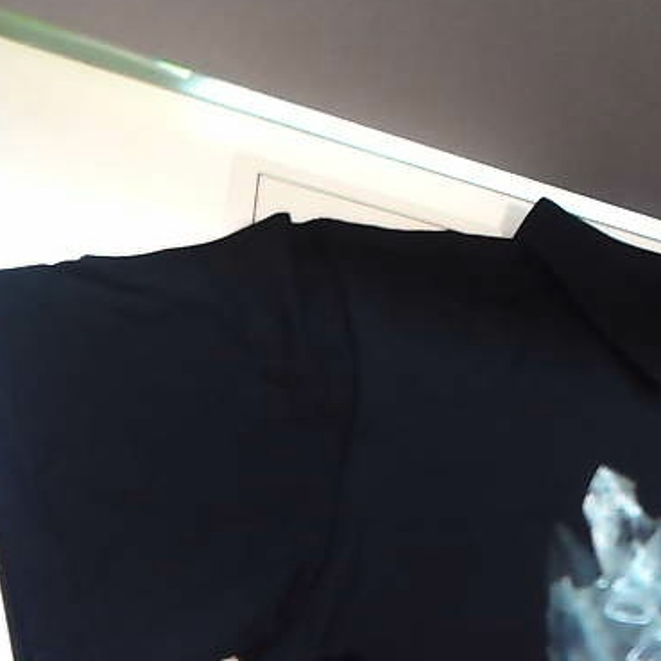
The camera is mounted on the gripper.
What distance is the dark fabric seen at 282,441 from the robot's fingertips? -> Looks like 0.232m.
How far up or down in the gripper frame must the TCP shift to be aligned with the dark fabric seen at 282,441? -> The gripper should go 0.149m down.
